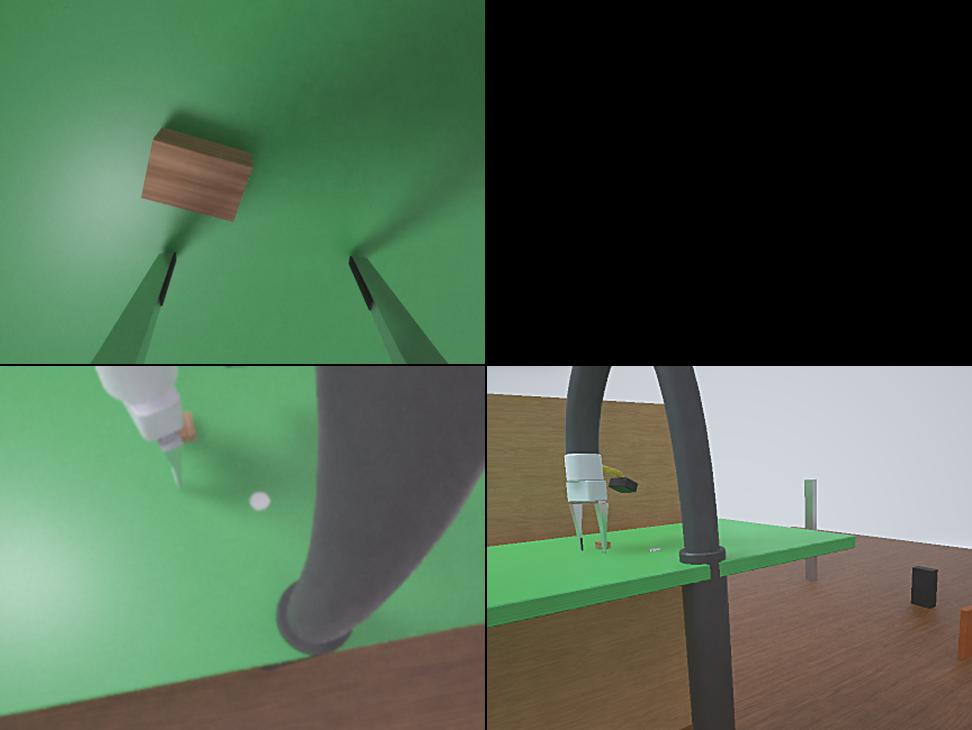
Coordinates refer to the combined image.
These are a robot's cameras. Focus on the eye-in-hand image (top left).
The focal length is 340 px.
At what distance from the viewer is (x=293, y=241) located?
6.30 inches

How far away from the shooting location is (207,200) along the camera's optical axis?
0.133 meters

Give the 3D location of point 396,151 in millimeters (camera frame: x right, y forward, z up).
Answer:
(64, 140, 13)

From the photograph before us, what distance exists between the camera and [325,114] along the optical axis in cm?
13.4

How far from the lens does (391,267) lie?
6.57 inches

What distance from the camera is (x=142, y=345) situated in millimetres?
112

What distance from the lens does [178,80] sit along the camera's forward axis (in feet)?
0.419

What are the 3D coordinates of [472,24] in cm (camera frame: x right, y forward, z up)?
(8.2, 12.0, 5.6)

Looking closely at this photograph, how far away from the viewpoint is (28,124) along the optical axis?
0.135m

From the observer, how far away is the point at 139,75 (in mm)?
127
